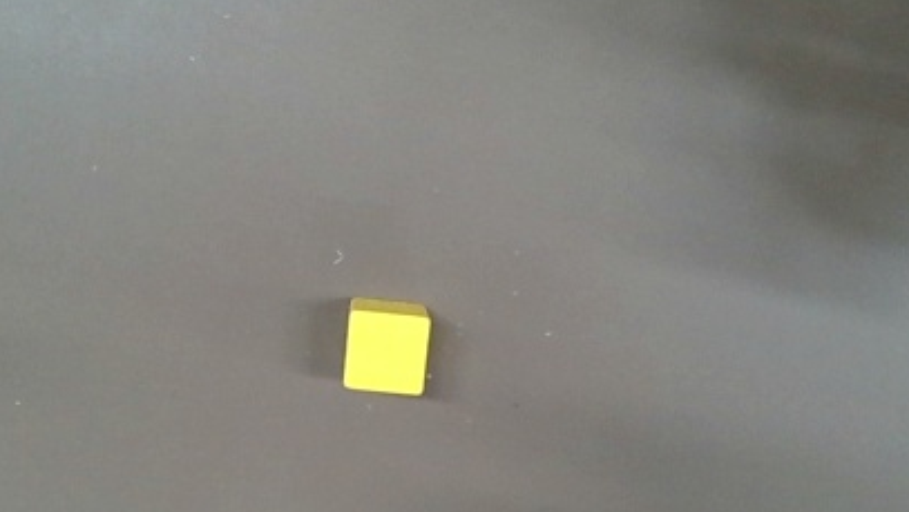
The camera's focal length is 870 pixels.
Prompt: Planning a pinch grasp: is the yellow block @ (389, 332) narrower than the 9.5 cm finger gap?
[A] Yes
[B] No
Response: [A]

